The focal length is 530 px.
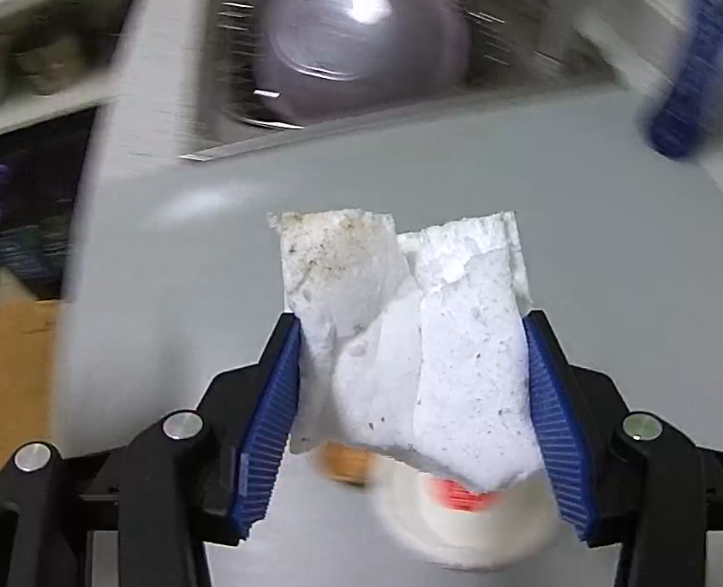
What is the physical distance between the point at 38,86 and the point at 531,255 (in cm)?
140.9

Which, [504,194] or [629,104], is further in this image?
[629,104]

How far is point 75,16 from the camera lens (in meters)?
1.15

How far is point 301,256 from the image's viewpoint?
14.0cm

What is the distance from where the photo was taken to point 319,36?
0.43 meters

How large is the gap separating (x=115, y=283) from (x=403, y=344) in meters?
0.29

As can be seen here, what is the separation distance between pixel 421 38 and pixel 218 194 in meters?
0.23

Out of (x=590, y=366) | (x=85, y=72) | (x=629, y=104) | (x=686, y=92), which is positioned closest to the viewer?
(x=590, y=366)

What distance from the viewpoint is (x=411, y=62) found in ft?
1.42

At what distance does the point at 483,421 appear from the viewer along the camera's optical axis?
0.12 metres

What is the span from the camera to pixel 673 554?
0.05m

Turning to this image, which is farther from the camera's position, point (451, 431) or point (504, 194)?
point (504, 194)

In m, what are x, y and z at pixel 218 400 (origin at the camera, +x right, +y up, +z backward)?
(-0.025, -0.020, -0.091)

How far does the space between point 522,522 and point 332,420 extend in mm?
169

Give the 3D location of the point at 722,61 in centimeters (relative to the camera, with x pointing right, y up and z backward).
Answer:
(25.7, 15.5, -28.3)

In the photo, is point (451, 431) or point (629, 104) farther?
point (629, 104)

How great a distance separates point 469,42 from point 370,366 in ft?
1.49

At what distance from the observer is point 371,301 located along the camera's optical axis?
5.24 inches

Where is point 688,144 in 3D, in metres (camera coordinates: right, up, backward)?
(0.258, 0.109, -0.347)

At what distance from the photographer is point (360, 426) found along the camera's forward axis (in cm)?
12.8

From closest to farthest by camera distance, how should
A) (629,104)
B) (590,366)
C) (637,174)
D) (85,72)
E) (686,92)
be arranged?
(590,366), (686,92), (637,174), (629,104), (85,72)

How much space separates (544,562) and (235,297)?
241mm

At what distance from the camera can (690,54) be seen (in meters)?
0.29
